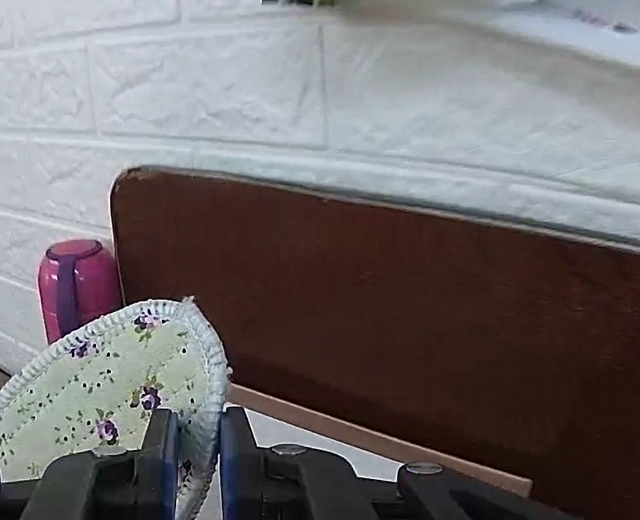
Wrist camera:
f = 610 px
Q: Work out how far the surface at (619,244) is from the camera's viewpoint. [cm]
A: 24.6 centimeters.
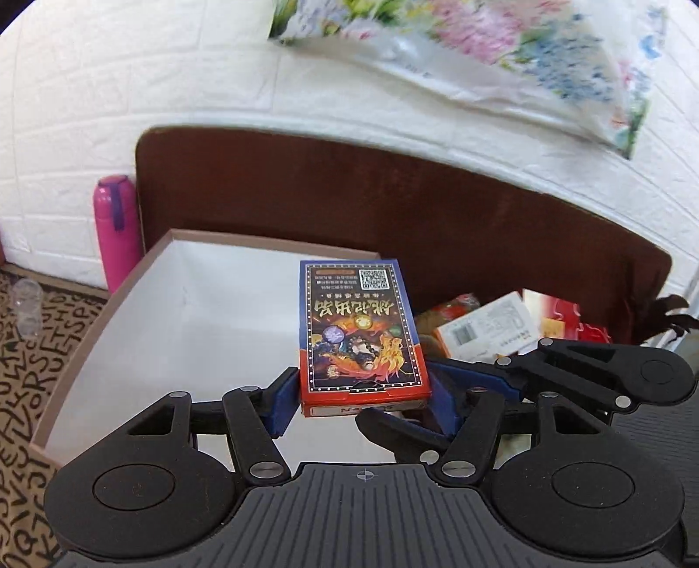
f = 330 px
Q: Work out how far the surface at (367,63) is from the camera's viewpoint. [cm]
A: 26.7 centimeters.
